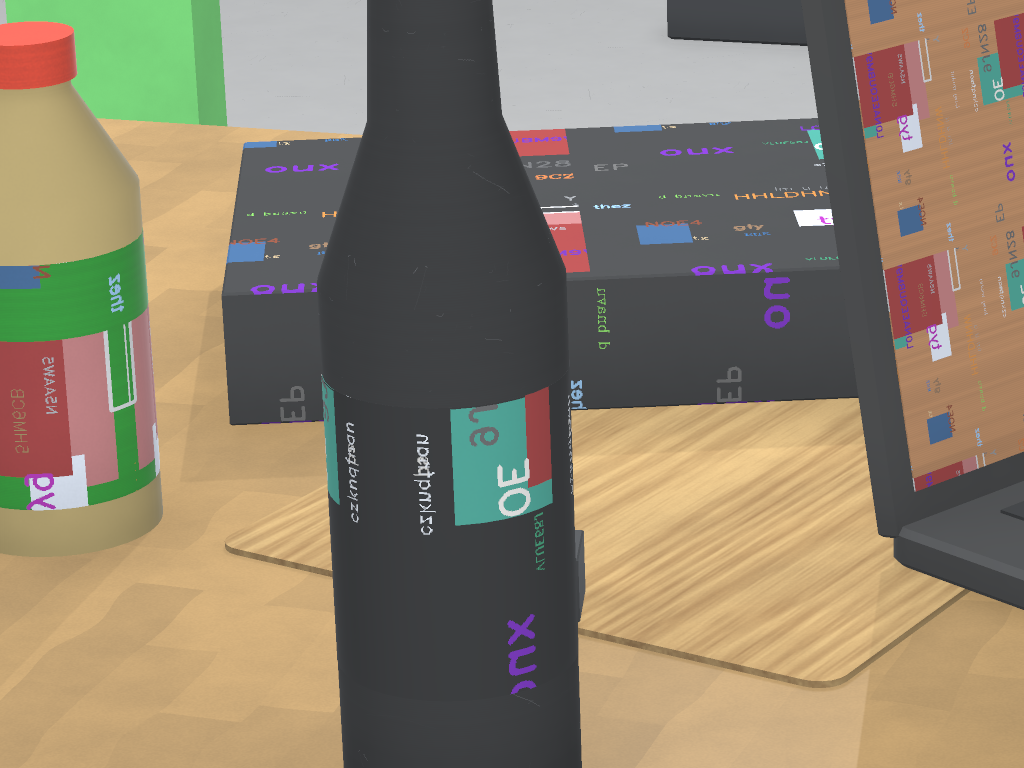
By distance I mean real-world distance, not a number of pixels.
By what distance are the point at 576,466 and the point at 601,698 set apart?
0.565 feet

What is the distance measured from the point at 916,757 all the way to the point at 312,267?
33.6 centimetres

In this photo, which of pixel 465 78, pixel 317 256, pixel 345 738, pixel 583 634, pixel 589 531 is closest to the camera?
pixel 465 78

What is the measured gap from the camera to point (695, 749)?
0.926 metres

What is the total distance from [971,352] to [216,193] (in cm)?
47.0

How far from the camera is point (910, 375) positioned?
40.48 inches

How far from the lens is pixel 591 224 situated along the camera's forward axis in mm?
1210

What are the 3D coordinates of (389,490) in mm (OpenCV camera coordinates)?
(-29, 25, 848)

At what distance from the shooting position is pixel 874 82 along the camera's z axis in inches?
39.92

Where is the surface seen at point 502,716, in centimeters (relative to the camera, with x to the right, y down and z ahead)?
(-0.2, 8.0, 86.6)

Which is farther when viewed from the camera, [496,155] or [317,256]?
[317,256]

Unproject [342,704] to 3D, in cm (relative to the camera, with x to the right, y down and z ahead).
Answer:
(-4.2, 7.9, 88.7)

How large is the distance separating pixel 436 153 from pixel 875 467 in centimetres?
24.6

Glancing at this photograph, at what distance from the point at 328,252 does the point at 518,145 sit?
1.516 ft

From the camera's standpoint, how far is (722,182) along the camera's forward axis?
49.31 inches

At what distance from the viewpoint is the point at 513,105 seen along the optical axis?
4.121 m

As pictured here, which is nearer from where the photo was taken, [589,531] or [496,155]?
[496,155]

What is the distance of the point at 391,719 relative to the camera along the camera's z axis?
86.9cm

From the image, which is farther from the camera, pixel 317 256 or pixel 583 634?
pixel 317 256

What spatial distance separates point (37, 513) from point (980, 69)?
307 millimetres

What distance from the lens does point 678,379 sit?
1.166 metres

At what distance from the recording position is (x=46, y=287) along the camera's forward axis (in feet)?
3.416

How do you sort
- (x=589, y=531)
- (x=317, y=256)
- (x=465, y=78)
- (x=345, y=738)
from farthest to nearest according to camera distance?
(x=317, y=256) > (x=589, y=531) > (x=345, y=738) > (x=465, y=78)
